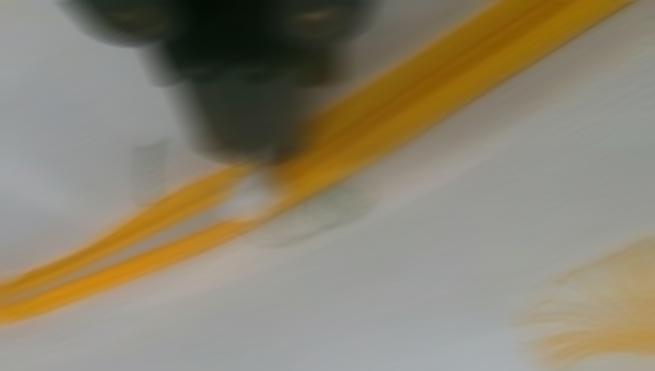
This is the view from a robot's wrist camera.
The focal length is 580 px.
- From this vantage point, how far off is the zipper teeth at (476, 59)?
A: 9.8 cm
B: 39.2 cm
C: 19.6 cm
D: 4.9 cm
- A
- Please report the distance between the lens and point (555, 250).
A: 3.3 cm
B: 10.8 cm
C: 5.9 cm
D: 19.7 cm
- B
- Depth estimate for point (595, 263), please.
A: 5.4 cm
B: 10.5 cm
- B
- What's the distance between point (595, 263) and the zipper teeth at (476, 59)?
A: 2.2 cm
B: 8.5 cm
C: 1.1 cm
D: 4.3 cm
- D
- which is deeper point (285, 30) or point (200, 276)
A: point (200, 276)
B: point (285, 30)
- A
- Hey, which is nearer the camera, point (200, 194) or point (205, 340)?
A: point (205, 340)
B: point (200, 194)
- B
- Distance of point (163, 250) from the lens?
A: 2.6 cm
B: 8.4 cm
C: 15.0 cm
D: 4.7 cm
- C
